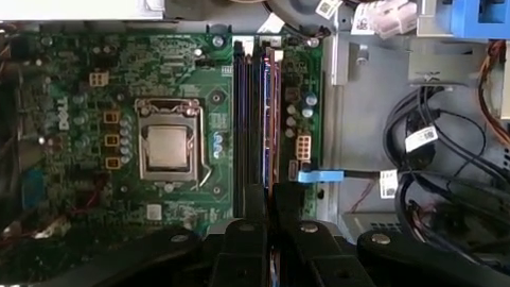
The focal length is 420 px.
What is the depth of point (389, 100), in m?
0.34
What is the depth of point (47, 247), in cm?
31.7
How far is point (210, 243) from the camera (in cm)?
11.7
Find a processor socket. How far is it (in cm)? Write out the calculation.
Pixel: (169, 122)
Endpoints: (169, 99), (169, 181)
Span in pixels = 181 - 99 = 82 px
Real span ~ 6.6 cm
Depth = focal length * real span / span in pixels = 420 * 6.6 / 82 = 33.8 cm
